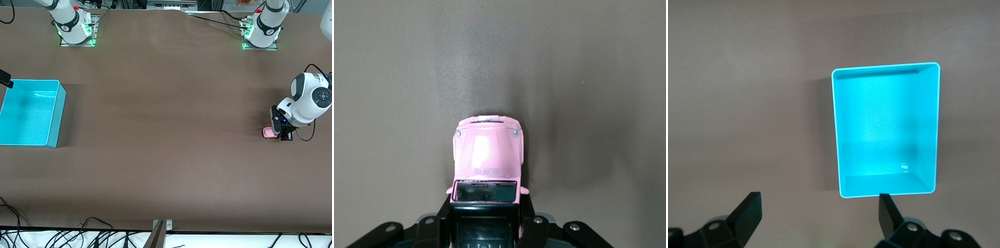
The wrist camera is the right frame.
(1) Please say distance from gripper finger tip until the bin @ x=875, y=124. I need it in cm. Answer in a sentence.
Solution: The gap is 39.5 centimetres.
